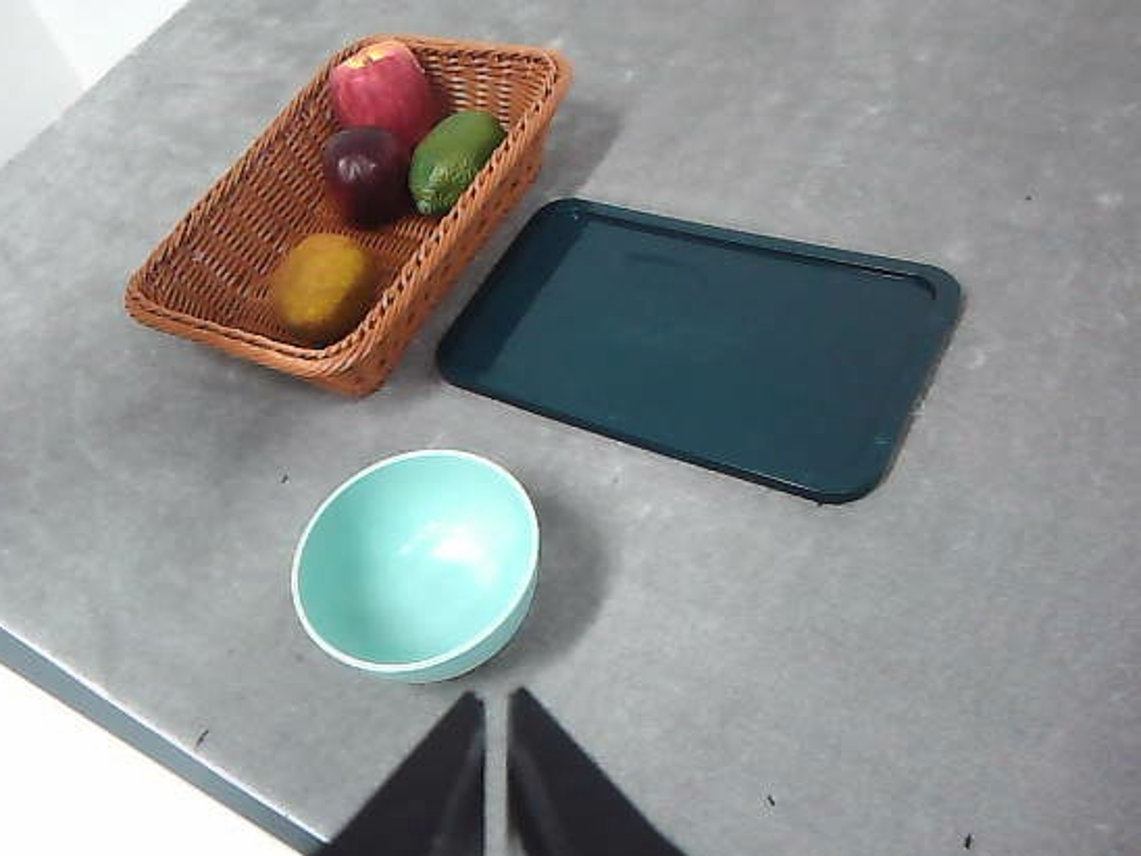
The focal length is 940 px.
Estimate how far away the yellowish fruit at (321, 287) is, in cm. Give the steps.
Actual span ≈ 7.1 cm
Edge pixels: (289, 331), (358, 240)
Span in the image = √((358 − 289)² + (331 − 240)²) = 114 px
Depth = focal length × actual span ÷ span in the image = 940 × 7.1 ÷ 114 = 58.5 cm
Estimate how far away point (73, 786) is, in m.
0.476
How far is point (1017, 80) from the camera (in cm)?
59.9
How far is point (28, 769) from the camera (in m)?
0.488
